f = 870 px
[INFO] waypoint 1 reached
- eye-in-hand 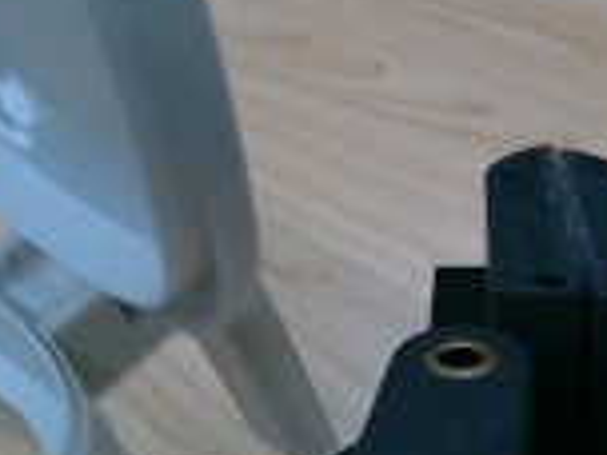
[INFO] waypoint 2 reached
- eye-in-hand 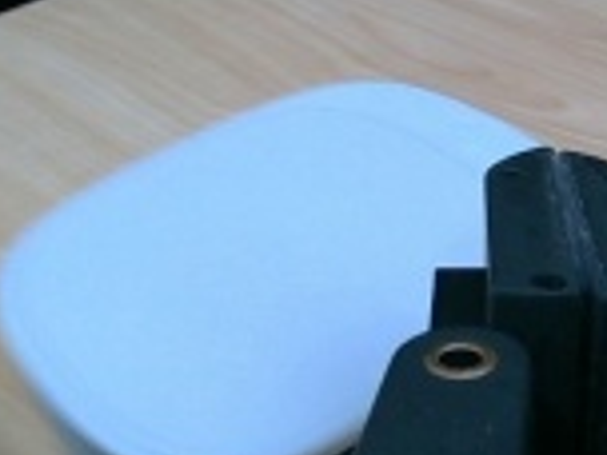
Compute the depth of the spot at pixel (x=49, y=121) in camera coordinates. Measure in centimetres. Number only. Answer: 42
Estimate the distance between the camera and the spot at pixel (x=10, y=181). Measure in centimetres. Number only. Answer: 39
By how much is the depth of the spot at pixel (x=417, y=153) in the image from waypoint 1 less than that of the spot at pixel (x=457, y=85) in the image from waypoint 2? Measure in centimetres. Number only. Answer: 10
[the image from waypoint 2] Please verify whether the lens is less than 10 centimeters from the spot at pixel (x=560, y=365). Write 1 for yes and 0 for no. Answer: 1
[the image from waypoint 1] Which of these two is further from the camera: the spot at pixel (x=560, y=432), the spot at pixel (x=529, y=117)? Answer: spot at pixel (x=529, y=117)
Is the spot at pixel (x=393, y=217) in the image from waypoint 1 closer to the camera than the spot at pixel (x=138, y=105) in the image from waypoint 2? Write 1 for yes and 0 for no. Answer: 1
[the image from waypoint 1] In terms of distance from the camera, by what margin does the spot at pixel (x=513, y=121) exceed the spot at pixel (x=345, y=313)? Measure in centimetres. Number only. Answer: 5
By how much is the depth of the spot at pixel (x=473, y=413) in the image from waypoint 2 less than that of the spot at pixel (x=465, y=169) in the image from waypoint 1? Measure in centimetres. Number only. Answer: 22
